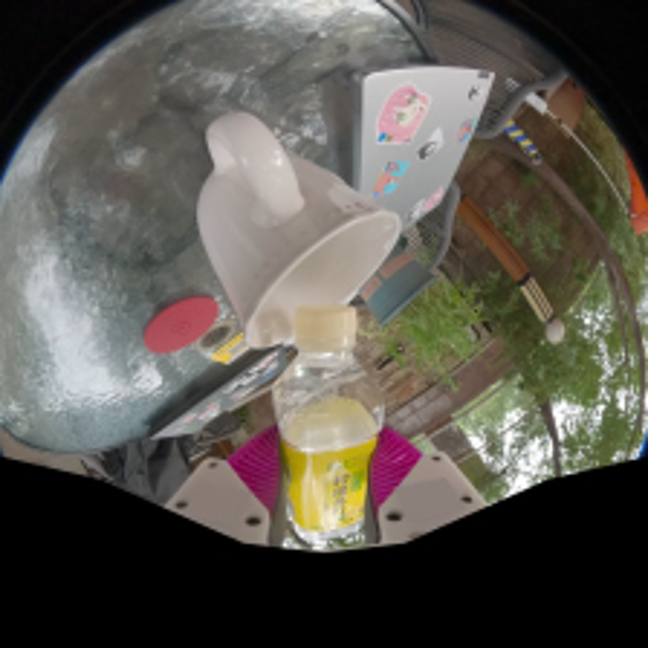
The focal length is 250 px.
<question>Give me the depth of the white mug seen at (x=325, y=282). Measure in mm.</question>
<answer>165 millimetres</answer>
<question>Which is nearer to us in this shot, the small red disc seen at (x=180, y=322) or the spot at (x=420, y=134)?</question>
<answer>the spot at (x=420, y=134)</answer>
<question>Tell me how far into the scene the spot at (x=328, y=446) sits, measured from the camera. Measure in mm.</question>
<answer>95 millimetres</answer>
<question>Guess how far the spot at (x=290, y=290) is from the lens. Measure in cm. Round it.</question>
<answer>16 centimetres</answer>
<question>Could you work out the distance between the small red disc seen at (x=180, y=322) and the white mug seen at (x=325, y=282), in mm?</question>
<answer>167 millimetres</answer>
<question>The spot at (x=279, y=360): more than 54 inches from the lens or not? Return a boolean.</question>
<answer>false</answer>
